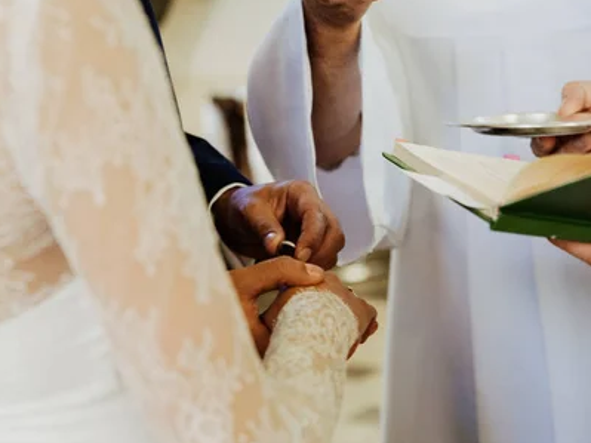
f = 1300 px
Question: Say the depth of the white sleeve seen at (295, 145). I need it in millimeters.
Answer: That's 1707 mm.

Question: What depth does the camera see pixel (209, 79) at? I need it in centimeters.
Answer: I'd say 198.3 cm.

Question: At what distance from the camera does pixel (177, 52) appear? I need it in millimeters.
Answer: It's about 1990 mm away.

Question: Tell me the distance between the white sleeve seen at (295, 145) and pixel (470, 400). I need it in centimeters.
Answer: Just about 42.1 cm.

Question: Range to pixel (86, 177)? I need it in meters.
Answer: About 0.954 m.

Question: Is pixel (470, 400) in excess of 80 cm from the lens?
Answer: Yes.

